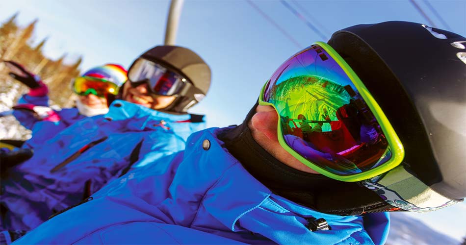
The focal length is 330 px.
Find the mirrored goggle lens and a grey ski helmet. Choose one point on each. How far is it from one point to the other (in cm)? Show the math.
Mirrored goggle lens: pixel (325, 115), depth ≈ 35.1 cm
Grey ski helmet: pixel (184, 69), depth ≈ 96.0 cm
Difference across the image ≈ 28.6 cm
Depth difference = 96.0 − 35.1 = 60.9 cm
Straight-line distance = √(difference across the image² + depth difference²) = √(28.6² + 60.9²) = 67.3 cm
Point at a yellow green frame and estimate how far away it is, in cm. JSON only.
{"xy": [375, 110], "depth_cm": 31.7}
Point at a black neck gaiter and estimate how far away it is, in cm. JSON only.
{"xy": [297, 179], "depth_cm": 38.7}
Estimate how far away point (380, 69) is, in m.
0.328
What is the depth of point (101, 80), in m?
1.209
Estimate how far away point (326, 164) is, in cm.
35.9
